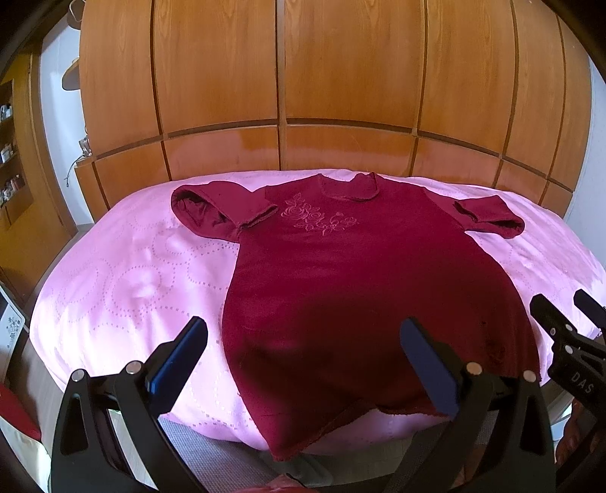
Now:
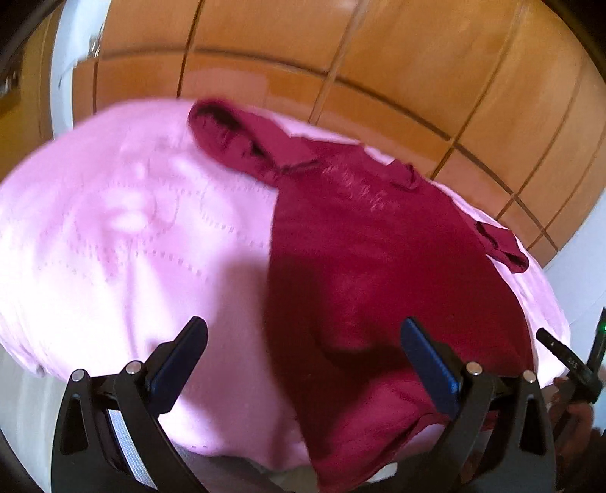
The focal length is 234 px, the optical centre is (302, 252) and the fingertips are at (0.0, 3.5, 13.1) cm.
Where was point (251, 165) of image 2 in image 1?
[220, 229]
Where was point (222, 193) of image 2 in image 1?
[200, 259]
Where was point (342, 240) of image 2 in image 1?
[288, 269]
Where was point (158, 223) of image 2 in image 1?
[162, 289]
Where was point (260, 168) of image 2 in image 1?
[228, 230]
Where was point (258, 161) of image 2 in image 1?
[225, 225]
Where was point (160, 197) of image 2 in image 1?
[163, 271]
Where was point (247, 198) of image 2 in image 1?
[219, 256]
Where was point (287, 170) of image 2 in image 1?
[247, 225]
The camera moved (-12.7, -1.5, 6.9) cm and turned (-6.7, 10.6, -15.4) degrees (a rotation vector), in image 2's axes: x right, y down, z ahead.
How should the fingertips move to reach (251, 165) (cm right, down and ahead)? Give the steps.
In image 1: (220, 229)
Lens distortion: small
Without the rotation = (220, 229) rotated by (6.7, -10.6, 15.4) degrees = (179, 168)
Shift in x = 179 - 251 = -72 px
Pixels from centre = 179 - 302 = -123 px
Depth = (focal length * move right - pixels from centre * move ahead) / shift = (234 * (-12.7) - (-123) * 6.9) / (-72) = (-2971.8 - (-848.7)) / (-72) = -2123.1 / (-72) = 29.5 cm
Right of the camera: about -7.0 cm
Down from the camera: about -11.7 cm
Offset = (right, down, depth) - fingertips = (-7.0, -11.7, 29.5) - (0.0, 3.5, 13.1) = (-7.0, -15.2, 16.4) cm
Is that point where the fingertips would close? no
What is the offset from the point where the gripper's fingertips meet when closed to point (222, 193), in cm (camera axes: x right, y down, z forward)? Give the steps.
In image 1: (200, 259)
Lens distortion: too large to triangulate
Estimated depth: about 24.7 cm
Right of the camera: about -9.0 cm
Down from the camera: about -6.6 cm
Offset = (right, down, depth) - fingertips = (-9.0, -6.6, 24.7) - (0.0, 3.5, 13.1) = (-9.0, -10.1, 11.6) cm
Is that point where the fingertips would close? no
